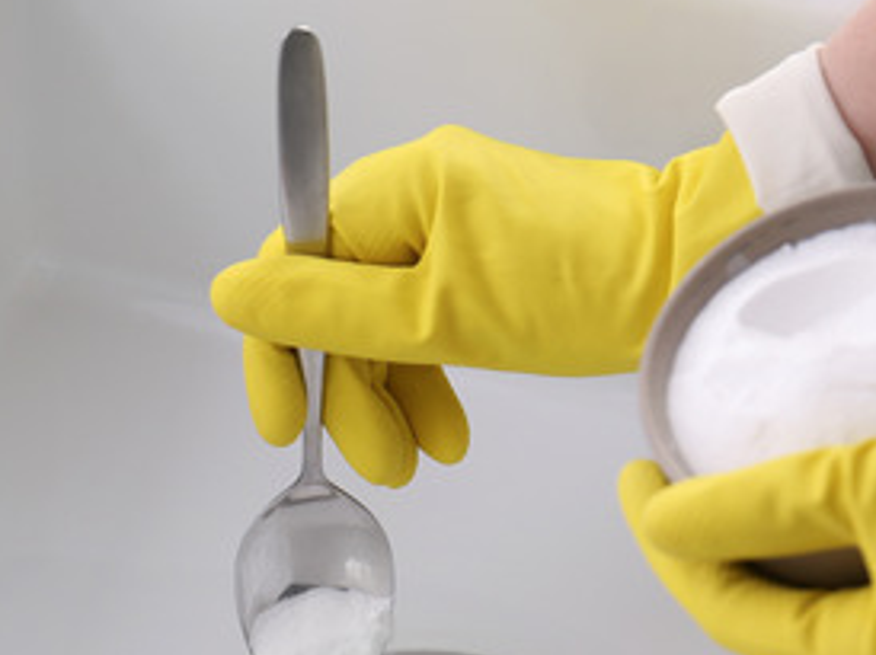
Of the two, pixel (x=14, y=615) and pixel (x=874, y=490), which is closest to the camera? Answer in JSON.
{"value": "pixel (x=874, y=490)"}
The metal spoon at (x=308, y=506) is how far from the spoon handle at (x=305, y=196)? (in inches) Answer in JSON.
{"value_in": 4.8}
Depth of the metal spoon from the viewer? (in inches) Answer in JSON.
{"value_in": 44.2}
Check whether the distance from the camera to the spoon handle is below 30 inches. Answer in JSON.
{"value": false}
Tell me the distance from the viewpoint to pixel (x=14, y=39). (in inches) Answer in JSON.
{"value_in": 48.0}
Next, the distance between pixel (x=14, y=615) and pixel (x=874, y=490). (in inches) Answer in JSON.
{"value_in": 13.7}
